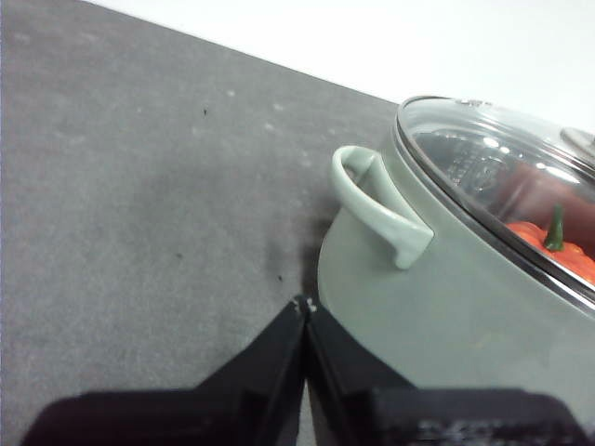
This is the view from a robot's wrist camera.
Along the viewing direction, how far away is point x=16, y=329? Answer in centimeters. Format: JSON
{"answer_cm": 21}
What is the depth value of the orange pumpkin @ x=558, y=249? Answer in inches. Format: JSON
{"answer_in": 10}
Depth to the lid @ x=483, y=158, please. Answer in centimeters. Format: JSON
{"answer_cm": 33}
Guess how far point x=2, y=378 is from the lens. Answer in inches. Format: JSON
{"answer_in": 8}
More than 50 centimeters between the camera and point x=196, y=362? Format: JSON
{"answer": false}
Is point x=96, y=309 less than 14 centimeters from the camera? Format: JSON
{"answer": false}
